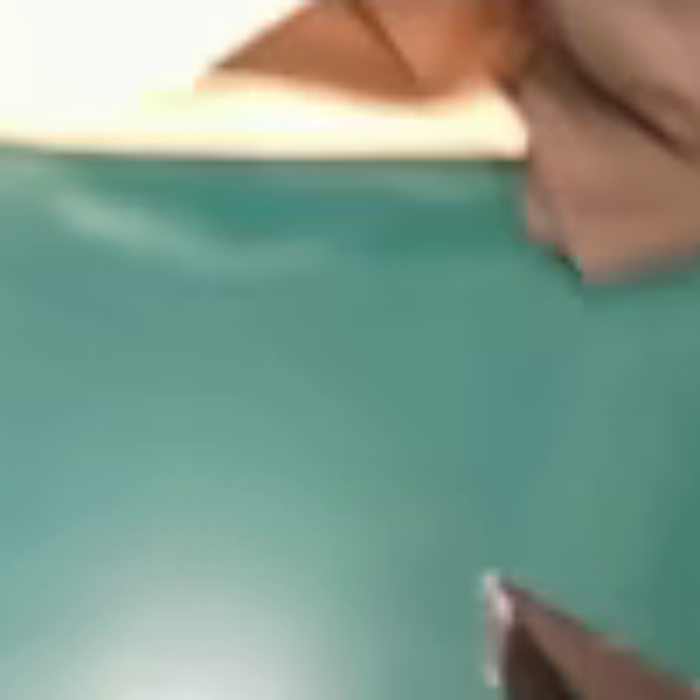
the depth at the point at (204, 273)? Answer in cm.
Answer:
about 54.5 cm
Estimate the distance from the camera to the point at (65, 419). Answer in cm.
Answer:
about 52.1 cm
Tell me how far into the scene the point at (308, 218) sits, measured from the camera. Answer in cm.
Answer:
about 55.4 cm
What's the camera's distance to the point at (252, 648)? Answer in cm.
Answer:
about 49.0 cm
How far from the camera would you say the point at (523, 391) is? Answer in cm.
Answer:
about 52.5 cm
camera to the point at (121, 239) distance pls
Answer in cm.
Answer:
about 55.0 cm
Give the depth of the point at (322, 467) relative to the camera. Answer in cm.
Answer:
about 51.5 cm
